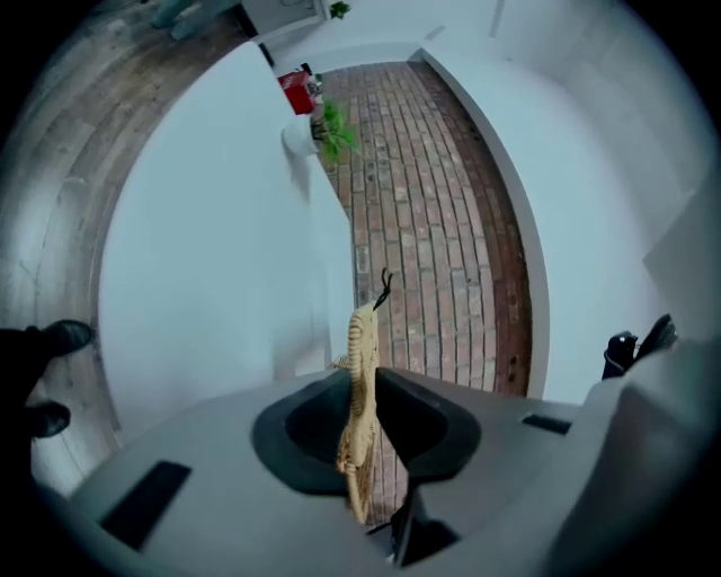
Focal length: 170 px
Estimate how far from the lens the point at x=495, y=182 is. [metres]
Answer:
about 0.562 meters
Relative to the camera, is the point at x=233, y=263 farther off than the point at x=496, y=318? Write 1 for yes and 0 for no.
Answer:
0
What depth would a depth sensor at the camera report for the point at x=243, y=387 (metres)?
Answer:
about 0.117 meters
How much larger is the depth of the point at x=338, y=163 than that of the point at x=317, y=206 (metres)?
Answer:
about 0.358 meters
